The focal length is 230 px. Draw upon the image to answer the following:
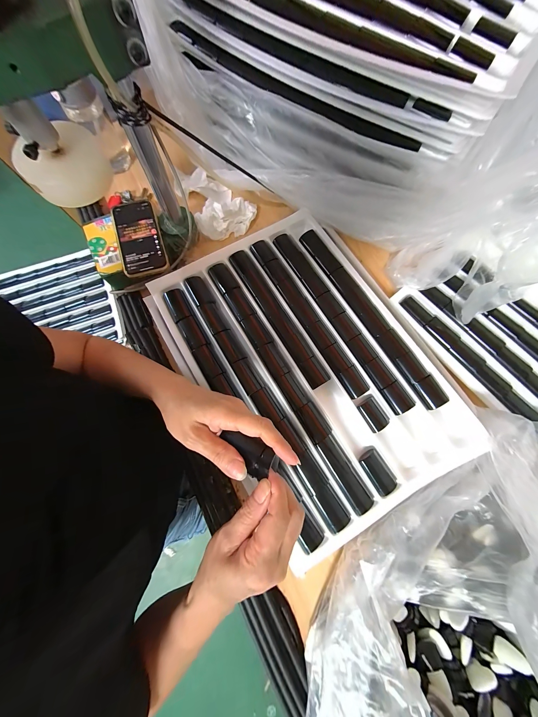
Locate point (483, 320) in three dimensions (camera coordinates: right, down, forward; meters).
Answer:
(0.383, -0.068, 0.412)

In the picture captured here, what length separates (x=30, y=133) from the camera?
0.25m

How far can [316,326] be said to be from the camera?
0.39 meters

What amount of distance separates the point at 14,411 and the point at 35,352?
7.9cm

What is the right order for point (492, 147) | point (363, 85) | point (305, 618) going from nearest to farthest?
point (363, 85), point (492, 147), point (305, 618)

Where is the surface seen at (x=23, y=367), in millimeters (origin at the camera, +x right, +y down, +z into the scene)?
(-302, 11, 283)

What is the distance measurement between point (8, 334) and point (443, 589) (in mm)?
610

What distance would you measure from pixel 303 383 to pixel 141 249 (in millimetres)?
371

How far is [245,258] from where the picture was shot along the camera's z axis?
418mm

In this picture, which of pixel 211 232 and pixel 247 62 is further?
pixel 211 232

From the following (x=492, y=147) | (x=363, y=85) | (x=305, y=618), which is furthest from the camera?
(x=305, y=618)

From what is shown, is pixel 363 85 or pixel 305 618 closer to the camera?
pixel 363 85

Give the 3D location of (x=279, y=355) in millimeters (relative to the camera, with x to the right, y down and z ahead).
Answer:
(17, -5, 379)

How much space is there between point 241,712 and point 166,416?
4.802 feet

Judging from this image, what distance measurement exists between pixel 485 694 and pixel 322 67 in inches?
32.39

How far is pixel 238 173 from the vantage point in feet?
1.45

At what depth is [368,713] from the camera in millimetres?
257

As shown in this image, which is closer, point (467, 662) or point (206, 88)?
point (467, 662)

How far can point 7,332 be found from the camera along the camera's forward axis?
0.27m

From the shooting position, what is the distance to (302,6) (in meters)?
0.26

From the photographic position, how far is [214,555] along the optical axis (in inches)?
7.55

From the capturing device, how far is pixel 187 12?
0.33 meters

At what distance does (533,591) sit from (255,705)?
1.30 metres
